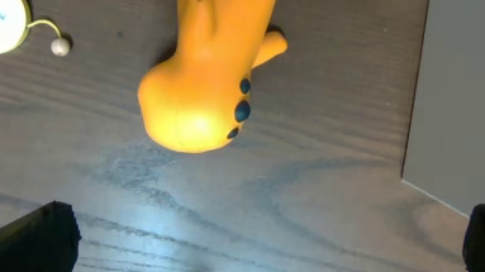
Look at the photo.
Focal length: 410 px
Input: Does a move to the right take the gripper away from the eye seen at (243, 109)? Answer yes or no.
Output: yes
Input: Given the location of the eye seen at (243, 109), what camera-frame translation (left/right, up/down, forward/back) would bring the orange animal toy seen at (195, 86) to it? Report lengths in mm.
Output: 27 millimetres right, 14 millimetres down, 9 millimetres forward
